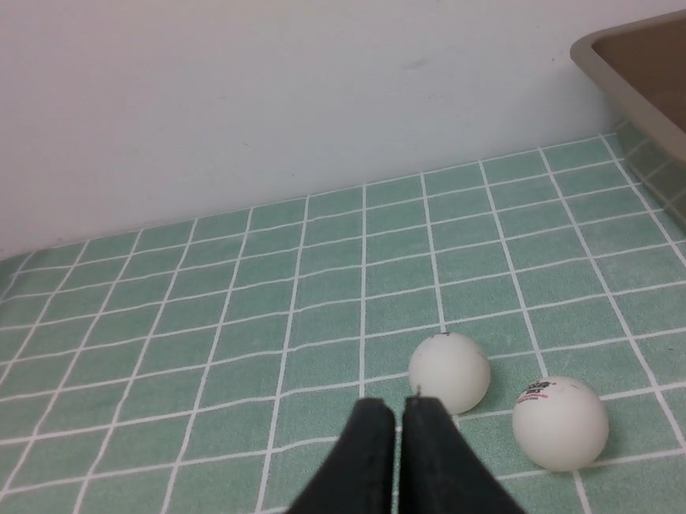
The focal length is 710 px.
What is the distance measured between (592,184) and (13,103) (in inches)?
16.16

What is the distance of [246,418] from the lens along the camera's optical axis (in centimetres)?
36.4

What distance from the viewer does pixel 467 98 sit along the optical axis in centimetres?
52.5

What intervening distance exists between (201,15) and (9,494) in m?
0.317

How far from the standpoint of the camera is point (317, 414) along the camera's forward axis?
355 mm

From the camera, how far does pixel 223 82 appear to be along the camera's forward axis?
1.690 ft

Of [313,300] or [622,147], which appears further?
[622,147]

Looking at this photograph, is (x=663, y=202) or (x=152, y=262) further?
(x=152, y=262)

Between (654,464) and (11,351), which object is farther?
(11,351)

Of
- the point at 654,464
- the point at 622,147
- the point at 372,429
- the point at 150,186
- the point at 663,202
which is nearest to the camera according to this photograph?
the point at 372,429

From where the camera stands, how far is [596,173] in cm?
50.1

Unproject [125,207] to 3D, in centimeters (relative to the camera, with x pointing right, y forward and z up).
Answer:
(-16.9, 56.7, 3.8)

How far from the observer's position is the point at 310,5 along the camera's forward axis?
1.600 ft

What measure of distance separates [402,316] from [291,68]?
209 millimetres

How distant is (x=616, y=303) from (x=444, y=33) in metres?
0.230

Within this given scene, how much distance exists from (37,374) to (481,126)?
34.8 cm

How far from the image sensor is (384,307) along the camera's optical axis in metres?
0.419

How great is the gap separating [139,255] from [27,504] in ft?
0.740

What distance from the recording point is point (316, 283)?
0.457 m

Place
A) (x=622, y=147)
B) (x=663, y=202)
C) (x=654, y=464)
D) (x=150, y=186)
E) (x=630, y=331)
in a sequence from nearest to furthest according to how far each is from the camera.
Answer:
1. (x=654, y=464)
2. (x=630, y=331)
3. (x=663, y=202)
4. (x=622, y=147)
5. (x=150, y=186)

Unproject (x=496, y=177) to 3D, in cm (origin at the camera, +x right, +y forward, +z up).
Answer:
(11.4, 52.4, 5.9)

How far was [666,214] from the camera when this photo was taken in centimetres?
44.1

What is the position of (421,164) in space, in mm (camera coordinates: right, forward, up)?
(61, 553, 72)
